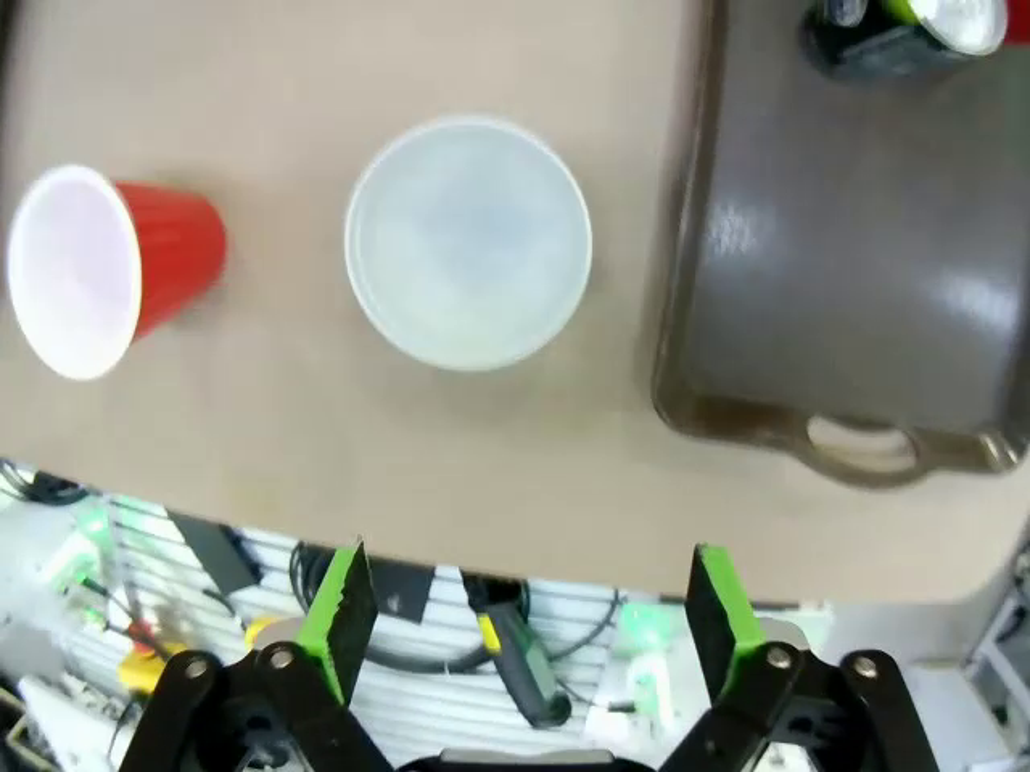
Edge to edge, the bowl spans 11.4 cm.
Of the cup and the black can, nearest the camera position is the black can.
